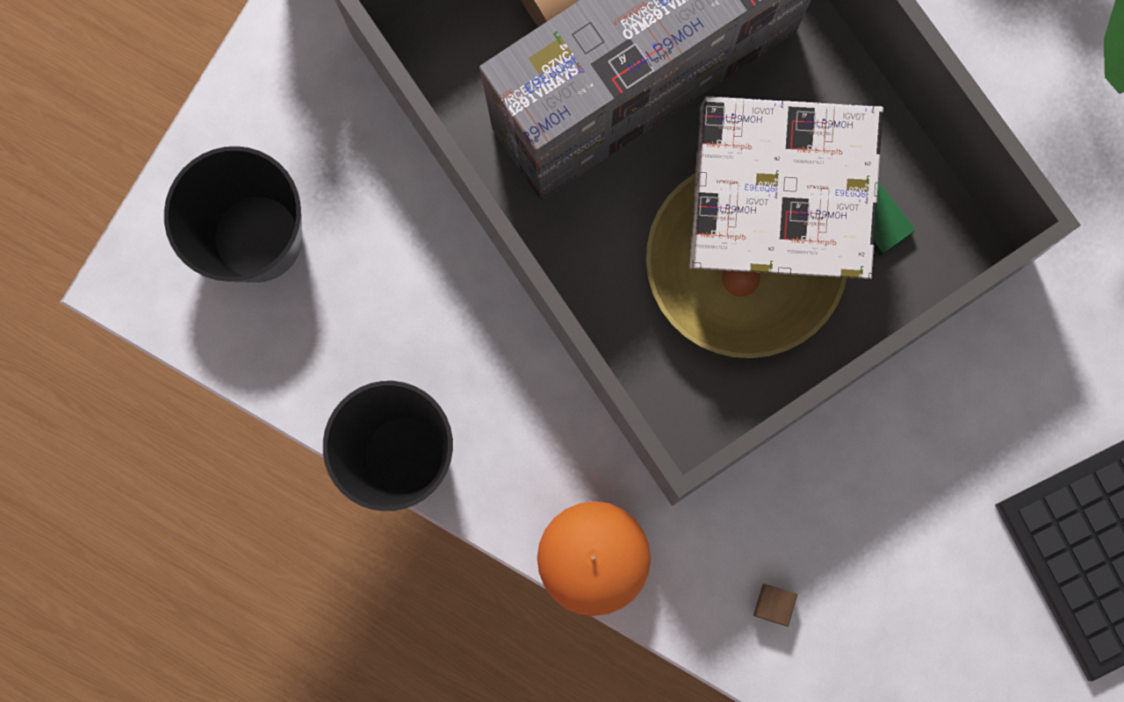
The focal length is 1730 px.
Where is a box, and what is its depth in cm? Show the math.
Position in the image: (786, 187)
Edges: (695, 181), (876, 193)
Size in pixels = √((876 − 695)² + (193 − 181)²) = 181 px
Physical size ≈ 11.2 cm
Depth = focal length × physical size / size in pixels = 1730 × 11.2 / 181 = 107.0 cm
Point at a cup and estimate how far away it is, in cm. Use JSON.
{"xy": [234, 216], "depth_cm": 120.2}
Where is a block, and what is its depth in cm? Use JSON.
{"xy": [775, 605], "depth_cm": 113.8}
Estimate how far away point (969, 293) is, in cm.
106.3
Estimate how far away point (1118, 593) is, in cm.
113.8
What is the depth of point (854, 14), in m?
1.180
